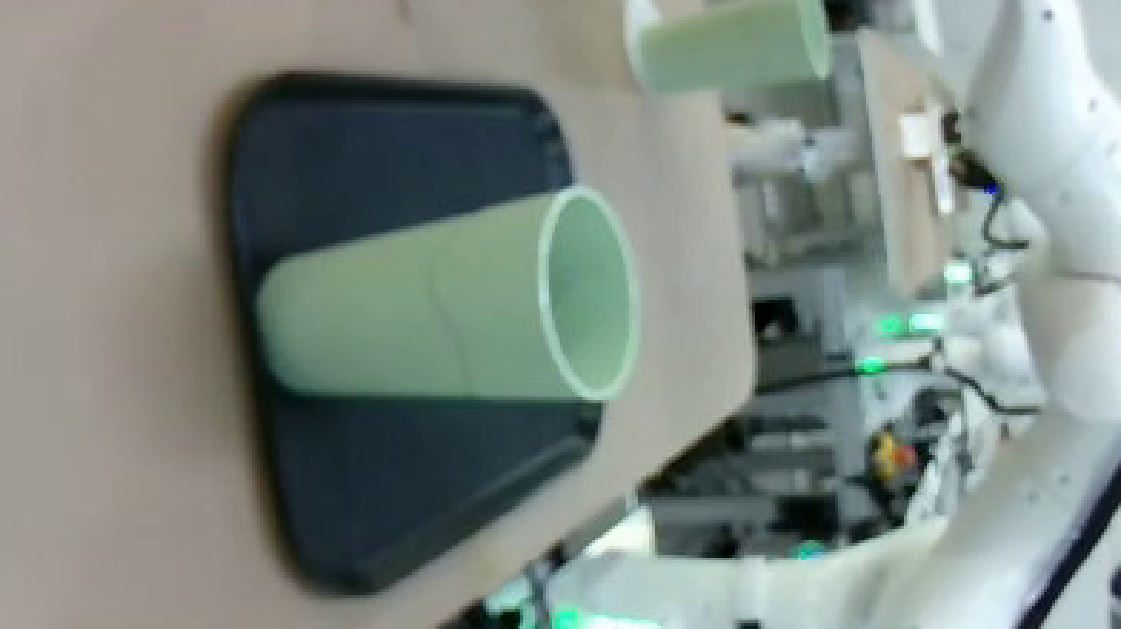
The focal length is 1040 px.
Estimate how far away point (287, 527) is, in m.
0.479
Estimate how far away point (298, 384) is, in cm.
47.7
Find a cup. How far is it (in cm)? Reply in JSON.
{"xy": [504, 301], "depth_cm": 39.0}
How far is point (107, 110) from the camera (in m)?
0.408
